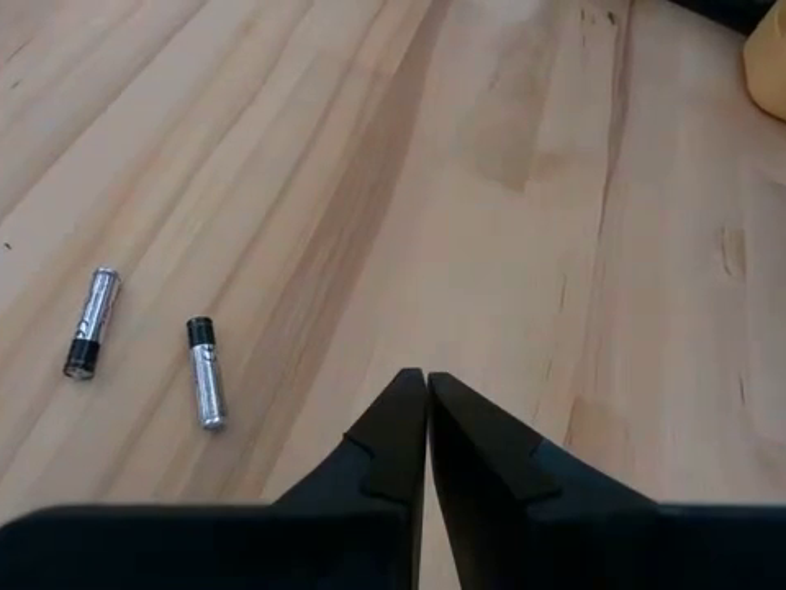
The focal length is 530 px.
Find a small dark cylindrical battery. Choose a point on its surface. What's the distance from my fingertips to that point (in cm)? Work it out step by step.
Where the fingertips would meet: at (423, 393), depth ~ 11.0 cm
Small dark cylindrical battery: at (81, 366), depth ~ 19.1 cm
Ahead = object depth - fingertip depth = 19.1 - 11.0 = 8.1 cm
Right of the fingertips ~ -11.6 cm
Down from the fingertips ~ 0.5 cm
Total distance = sqrt(ahead**2 + right**2 + down**2) = sqrt(8.1**2 + (-11.6)**2 + 0.5**2) = 14.2 cm
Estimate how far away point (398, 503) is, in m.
0.058
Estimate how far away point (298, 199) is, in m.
0.256
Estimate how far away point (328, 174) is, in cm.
26.7
